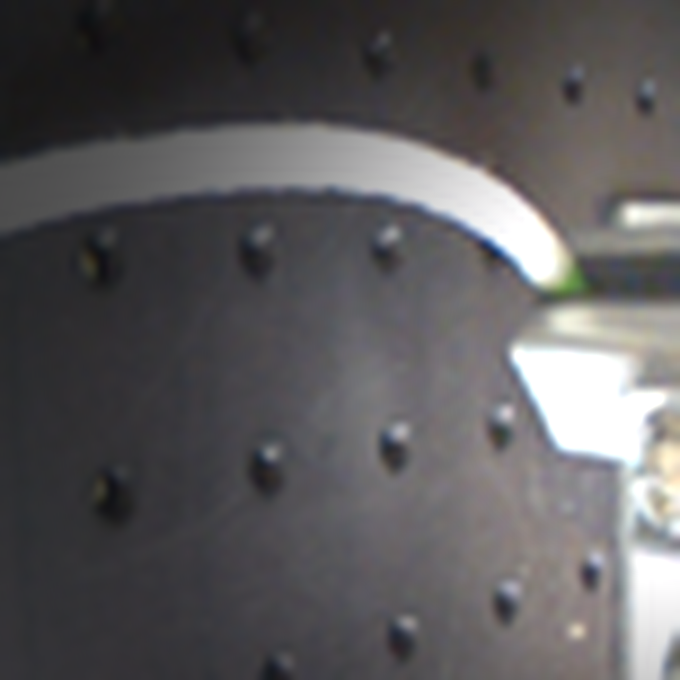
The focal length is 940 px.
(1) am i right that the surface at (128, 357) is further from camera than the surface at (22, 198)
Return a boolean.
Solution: true
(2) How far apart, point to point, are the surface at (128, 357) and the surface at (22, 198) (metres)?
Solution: Measured in 3D, the distance from the surface at (128, 357) to the surface at (22, 198) is 0.029 m.
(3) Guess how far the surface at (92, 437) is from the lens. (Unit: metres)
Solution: The estimated depth of the surface at (92, 437) from the camera is 0.124 m.
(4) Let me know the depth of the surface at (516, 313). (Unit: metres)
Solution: The camera depth at the surface at (516, 313) is 0.170 m.
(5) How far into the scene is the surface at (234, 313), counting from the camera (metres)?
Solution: Looking through the camera, the surface at (234, 313) is about 0.137 m away.
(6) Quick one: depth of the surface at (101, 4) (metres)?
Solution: The z-distance from the camera to the surface at (101, 4) is 0.127 m.
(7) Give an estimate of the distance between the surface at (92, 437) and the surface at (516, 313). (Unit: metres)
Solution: The surface at (92, 437) and the surface at (516, 313) sit about 0.081 m from each other.
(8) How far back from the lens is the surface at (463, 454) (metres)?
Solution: The surface at (463, 454) appears at a camera distance of 0.162 m.
